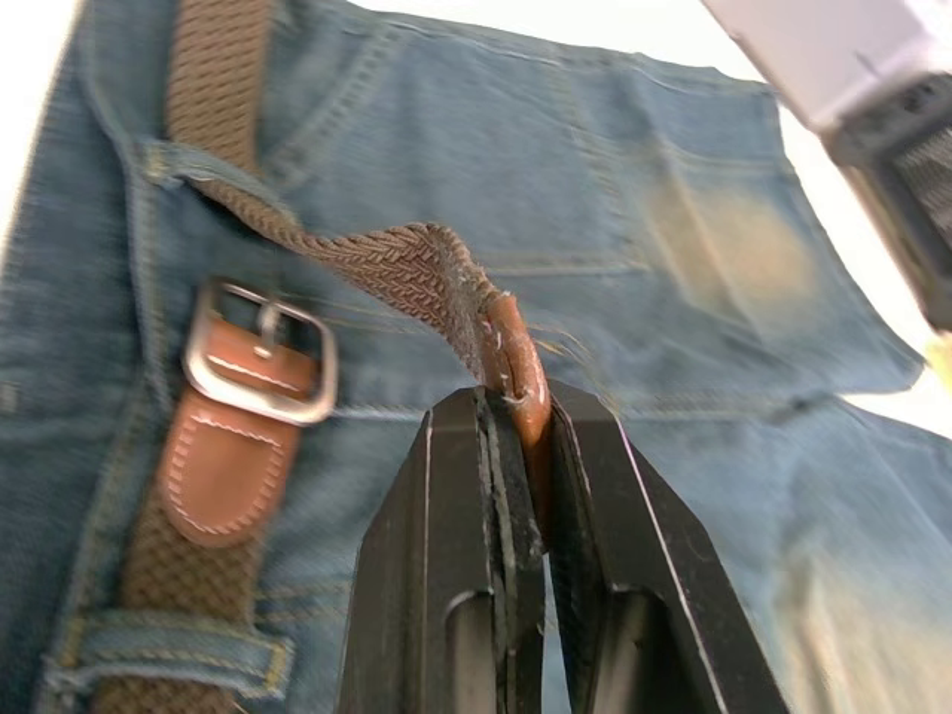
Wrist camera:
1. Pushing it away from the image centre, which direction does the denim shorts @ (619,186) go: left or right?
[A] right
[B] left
A
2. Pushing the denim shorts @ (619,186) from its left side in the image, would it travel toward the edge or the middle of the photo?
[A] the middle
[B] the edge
B
